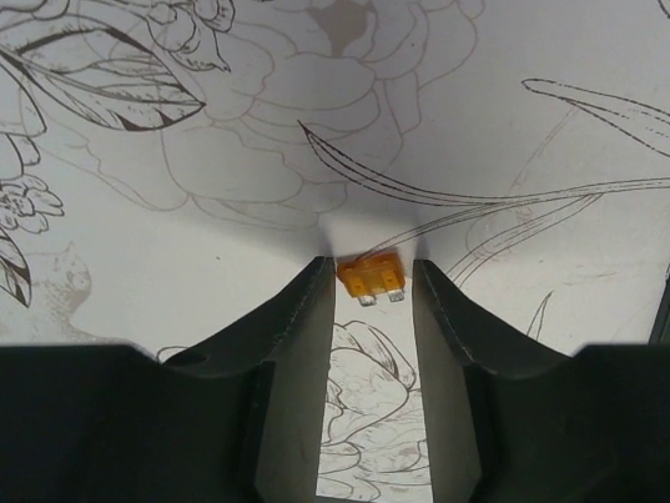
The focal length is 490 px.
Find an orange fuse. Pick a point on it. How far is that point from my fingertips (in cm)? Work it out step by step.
Where the fingertips would meet: at (356, 267), depth: about 15.0 cm
Orange fuse: at (378, 275), depth: about 15.0 cm
Ahead = object depth - fingertip depth = 15.0 - 15.0 = 0.0 cm
Right of the fingertips: about 0.7 cm
Down from the fingertips: about 0.2 cm
Total distance = sqrt(ahead^2 + right^2 + down^2) = sqrt(0.0^2 + 0.7^2 + 0.2^2) = 0.7 cm
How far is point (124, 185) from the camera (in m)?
0.14
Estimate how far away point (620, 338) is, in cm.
16.9
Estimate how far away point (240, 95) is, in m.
0.12
